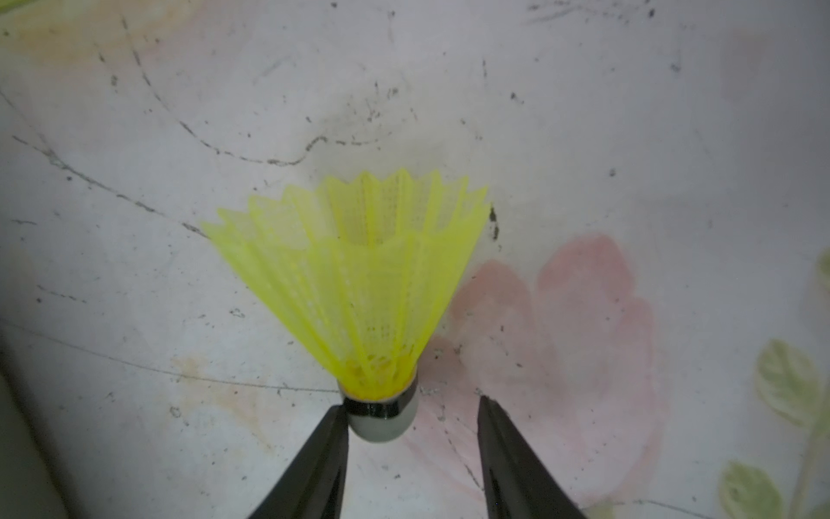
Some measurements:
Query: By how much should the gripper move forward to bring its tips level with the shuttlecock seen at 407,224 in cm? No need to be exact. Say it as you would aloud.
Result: three centimetres
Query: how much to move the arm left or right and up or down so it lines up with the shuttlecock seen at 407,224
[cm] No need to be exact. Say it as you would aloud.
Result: left zero centimetres, then up five centimetres
